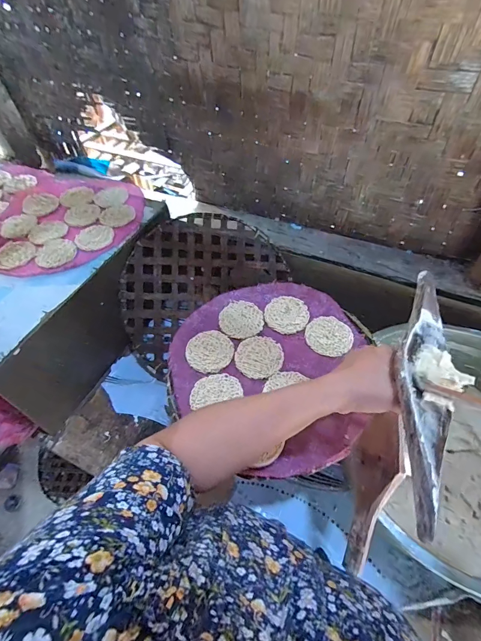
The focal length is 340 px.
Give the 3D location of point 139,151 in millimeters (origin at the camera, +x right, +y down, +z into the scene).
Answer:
(-376, -630, 1250)

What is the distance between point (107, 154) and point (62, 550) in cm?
133.8

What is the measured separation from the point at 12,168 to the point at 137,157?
0.471 meters

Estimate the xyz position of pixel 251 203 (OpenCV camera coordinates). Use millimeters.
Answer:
(32, -337, 971)

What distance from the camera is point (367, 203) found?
82.6 cm

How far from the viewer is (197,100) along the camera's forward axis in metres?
0.820

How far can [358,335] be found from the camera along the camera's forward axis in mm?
577

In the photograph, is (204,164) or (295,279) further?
(204,164)

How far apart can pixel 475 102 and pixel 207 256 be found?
56.7 centimetres

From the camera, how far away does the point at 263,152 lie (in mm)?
833

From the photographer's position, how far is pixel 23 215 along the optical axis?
77.3 cm

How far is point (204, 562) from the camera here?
0.241 metres

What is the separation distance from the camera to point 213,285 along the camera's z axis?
769 mm

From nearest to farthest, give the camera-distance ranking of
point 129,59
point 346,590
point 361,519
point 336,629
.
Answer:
point 336,629, point 346,590, point 361,519, point 129,59

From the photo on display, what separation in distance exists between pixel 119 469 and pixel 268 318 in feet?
1.222

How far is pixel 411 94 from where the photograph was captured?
2.019 ft

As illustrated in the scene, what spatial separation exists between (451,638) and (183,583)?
0.525 metres

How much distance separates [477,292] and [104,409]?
0.878 m

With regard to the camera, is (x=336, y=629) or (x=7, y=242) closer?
(x=336, y=629)

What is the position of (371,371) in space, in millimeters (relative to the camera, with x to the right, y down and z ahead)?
(129, 50, 331)

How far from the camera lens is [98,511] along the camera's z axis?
246mm

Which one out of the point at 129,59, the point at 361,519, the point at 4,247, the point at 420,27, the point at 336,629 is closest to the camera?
the point at 336,629
